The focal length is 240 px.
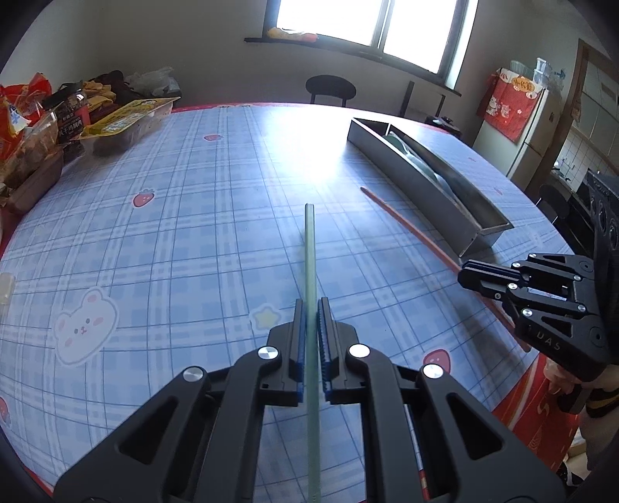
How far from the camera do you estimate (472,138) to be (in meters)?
1.616

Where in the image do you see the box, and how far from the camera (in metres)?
(402,174), 0.266 metres

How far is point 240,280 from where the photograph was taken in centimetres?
15.4

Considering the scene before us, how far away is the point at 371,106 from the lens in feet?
4.120

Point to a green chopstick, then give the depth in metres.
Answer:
[310, 248], 0.158 metres

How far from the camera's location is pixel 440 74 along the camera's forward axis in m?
1.267

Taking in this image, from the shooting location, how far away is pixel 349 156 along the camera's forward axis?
0.319 meters

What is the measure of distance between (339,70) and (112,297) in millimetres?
1397

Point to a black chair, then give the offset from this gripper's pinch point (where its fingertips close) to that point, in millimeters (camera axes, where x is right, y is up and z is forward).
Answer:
[331,91], offset (105, 790, 837)

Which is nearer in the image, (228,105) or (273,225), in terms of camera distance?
(273,225)

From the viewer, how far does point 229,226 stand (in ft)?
0.609

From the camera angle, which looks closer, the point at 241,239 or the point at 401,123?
the point at 241,239

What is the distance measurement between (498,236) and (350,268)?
0.198m

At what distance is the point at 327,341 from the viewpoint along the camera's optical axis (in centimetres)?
8.6

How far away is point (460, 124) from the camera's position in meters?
1.492

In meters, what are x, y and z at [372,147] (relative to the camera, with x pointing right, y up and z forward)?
(0.090, 0.143, 0.309)

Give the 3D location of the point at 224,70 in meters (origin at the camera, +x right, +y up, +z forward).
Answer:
(-0.413, 0.861, 0.860)

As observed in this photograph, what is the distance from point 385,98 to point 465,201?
1336mm

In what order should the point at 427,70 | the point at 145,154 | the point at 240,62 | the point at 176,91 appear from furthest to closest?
the point at 427,70 > the point at 240,62 > the point at 176,91 > the point at 145,154

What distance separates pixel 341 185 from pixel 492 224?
19.7 cm
